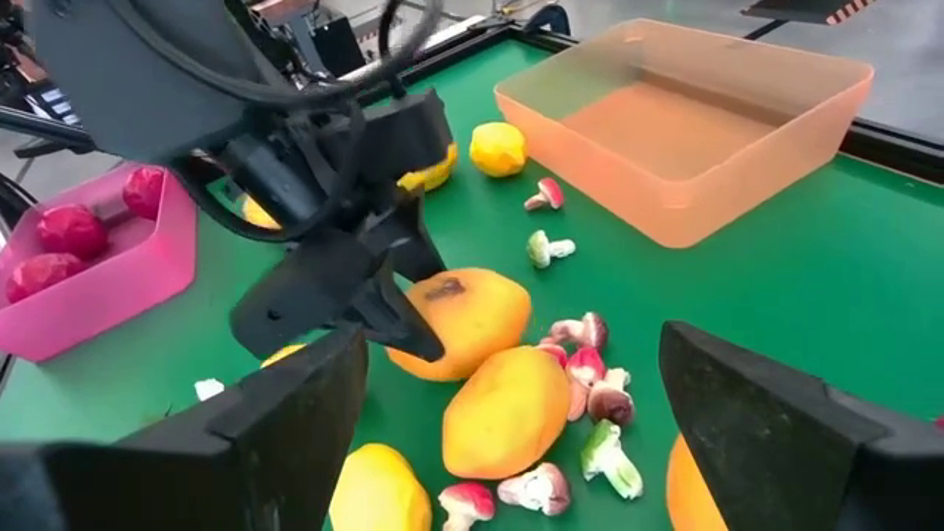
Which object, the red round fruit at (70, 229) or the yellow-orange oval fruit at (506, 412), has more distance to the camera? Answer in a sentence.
For the red round fruit at (70, 229) versus the yellow-orange oval fruit at (506, 412), the deeper object is the red round fruit.

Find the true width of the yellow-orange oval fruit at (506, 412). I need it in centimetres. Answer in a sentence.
The width across the yellow-orange oval fruit at (506, 412) works out to 5.3 centimetres.

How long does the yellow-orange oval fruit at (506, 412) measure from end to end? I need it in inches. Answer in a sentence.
The longest visible dimension of the yellow-orange oval fruit at (506, 412) is 3.1 inches.

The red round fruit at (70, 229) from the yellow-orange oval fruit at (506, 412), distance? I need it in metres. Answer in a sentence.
The estimated distance from the yellow-orange oval fruit at (506, 412) to the red round fruit at (70, 229) is 0.603 metres.

